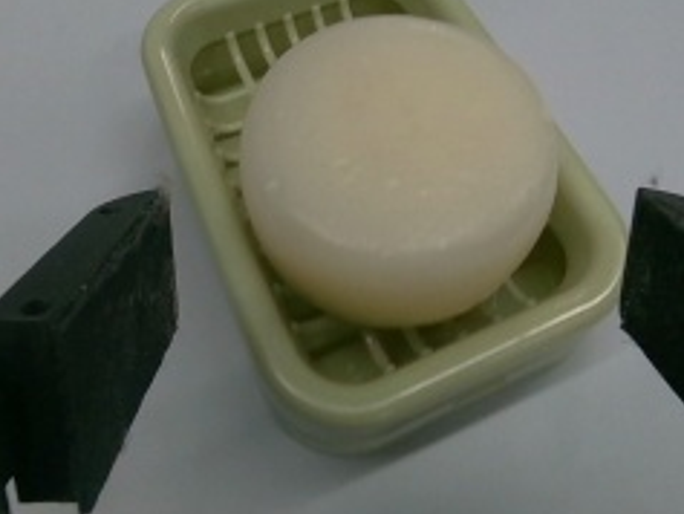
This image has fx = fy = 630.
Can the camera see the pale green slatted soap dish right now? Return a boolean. true
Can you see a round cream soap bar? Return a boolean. true
